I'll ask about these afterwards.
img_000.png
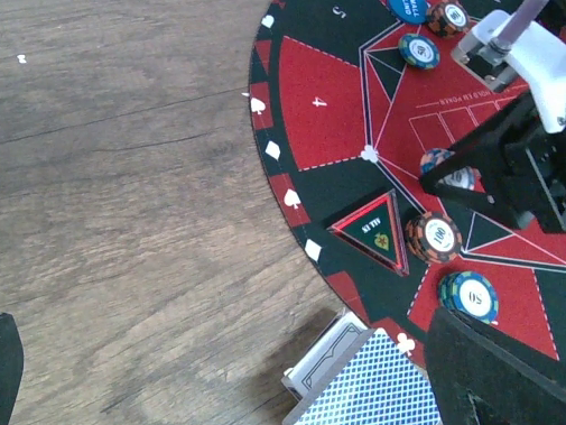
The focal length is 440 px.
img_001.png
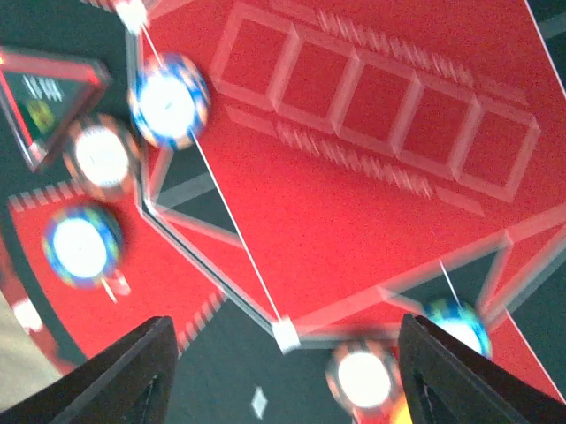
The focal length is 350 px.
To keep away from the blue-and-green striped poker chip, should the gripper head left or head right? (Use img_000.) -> Left
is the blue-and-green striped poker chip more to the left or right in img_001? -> Left
